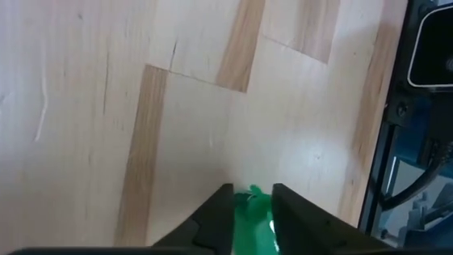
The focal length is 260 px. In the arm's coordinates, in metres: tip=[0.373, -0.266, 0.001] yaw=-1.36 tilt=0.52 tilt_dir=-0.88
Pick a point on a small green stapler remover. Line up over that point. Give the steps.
Small green stapler remover: pixel (254, 242)
Going straight down, the gripper lands at: (254, 193)
Offset right in the image ≈ -0.006 m
Offset up in the image ≈ -0.016 m
Image right, in the arm's axes = (cos(yaw), sin(yaw)) = (cos(-1.36), sin(-1.36)) = (0.209, -0.978)
Image up, in the arm's axes = (-sin(yaw), cos(yaw)) = (0.978, 0.209)
Move = offset right × image right + offset up × image up = -0.006 × (0.209, -0.978) + (-0.016) × (0.978, 0.209) = (-0.017, 0.003) m
New position = tip + move = (0.373, -0.266) + (-0.017, 0.003) = (0.356, -0.263) m
Length of the move = √((-0.017)² + 0.003²) = 0.017 m
Lined up before moving (within 0.02 m)? 0.017 < 0.02, so yes
